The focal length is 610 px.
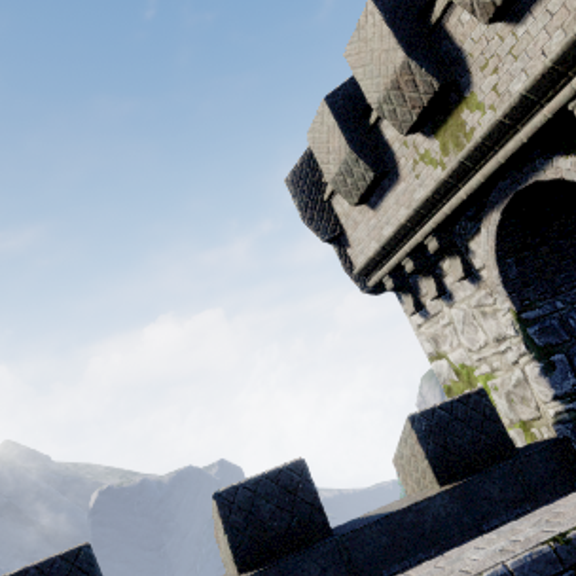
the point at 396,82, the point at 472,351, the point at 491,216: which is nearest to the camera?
the point at 396,82

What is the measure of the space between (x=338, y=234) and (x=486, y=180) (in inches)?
188

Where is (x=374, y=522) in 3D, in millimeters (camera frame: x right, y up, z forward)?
(1026, -2871, 8671)

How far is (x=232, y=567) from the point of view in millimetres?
8580

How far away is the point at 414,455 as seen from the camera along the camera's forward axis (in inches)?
382

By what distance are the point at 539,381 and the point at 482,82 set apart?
448 centimetres

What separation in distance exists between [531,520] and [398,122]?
5.87m

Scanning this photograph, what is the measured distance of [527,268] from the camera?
10097 millimetres

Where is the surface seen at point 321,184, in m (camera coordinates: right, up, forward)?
(0.70, 2.41, 13.56)

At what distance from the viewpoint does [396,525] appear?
8.73 m

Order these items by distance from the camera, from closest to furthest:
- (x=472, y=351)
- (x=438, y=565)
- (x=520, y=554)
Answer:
(x=520, y=554)
(x=438, y=565)
(x=472, y=351)

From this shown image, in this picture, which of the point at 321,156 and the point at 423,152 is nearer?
the point at 423,152

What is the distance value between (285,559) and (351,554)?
2.79 feet

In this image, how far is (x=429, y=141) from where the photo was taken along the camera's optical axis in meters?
9.57

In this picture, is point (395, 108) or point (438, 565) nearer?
point (438, 565)

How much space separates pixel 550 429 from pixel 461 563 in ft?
18.9

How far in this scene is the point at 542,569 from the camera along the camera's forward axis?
4853mm

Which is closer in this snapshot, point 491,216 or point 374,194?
point 491,216

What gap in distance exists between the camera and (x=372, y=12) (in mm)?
8800

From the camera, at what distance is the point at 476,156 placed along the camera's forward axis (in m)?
8.79

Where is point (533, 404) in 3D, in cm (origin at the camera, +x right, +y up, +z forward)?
(370, -164, 1046)

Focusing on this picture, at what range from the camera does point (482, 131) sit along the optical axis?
8375 mm

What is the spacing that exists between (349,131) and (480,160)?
2.83m
